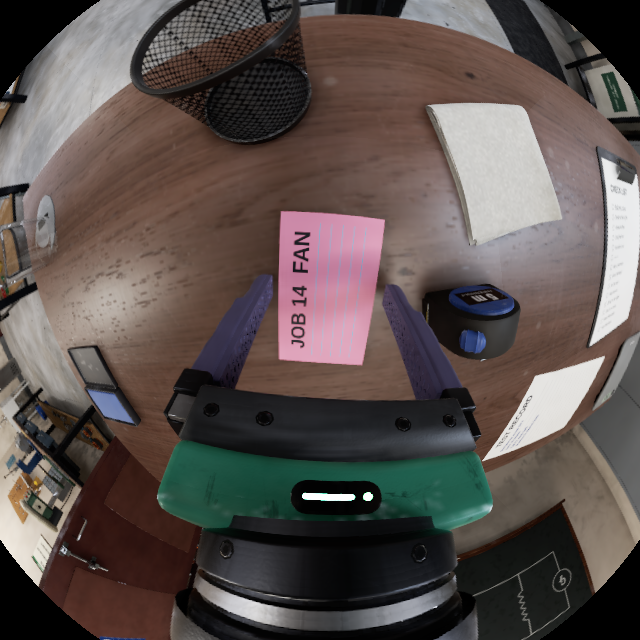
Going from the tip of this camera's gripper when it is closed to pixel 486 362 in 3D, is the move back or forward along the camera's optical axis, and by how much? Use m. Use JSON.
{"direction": "forward", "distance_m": 0.046}

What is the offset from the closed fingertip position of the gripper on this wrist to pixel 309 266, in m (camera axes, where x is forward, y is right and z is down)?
(0.006, -0.014, -0.018)

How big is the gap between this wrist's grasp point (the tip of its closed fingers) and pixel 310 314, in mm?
32

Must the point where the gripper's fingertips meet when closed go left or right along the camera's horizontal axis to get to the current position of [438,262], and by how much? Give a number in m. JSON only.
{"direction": "right", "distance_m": 0.090}

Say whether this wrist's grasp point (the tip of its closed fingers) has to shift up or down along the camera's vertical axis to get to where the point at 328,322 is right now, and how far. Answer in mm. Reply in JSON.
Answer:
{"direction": "down", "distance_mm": 24}

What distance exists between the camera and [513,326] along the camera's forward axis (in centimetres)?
12.3

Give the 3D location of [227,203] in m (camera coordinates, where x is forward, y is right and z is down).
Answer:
(0.154, -0.071, -0.089)

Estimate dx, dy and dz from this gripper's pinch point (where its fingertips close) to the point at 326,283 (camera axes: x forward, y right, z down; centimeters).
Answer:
(1.2, -0.1, -0.6)

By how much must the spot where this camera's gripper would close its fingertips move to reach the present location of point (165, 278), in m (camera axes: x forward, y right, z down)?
(0.013, -0.148, -0.016)

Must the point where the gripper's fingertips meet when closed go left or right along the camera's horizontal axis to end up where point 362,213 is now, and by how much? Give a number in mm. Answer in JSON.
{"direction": "right", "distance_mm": 25}

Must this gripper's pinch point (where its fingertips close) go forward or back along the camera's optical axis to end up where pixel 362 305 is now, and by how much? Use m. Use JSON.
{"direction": "forward", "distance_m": 0.019}

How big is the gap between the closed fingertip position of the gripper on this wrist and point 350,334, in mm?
50

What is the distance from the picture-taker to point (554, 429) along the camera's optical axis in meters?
0.300

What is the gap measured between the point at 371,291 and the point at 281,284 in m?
0.071

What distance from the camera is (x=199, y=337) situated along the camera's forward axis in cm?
20.5

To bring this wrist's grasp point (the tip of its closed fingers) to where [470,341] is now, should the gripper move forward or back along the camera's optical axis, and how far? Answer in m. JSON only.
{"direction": "back", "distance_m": 0.038}

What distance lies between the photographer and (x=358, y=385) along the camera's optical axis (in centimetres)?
22.4

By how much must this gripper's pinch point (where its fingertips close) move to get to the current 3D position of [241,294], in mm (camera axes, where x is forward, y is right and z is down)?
(19, -72, 1)

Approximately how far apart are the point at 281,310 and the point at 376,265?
8.4 centimetres

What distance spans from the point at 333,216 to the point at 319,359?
12.2 centimetres
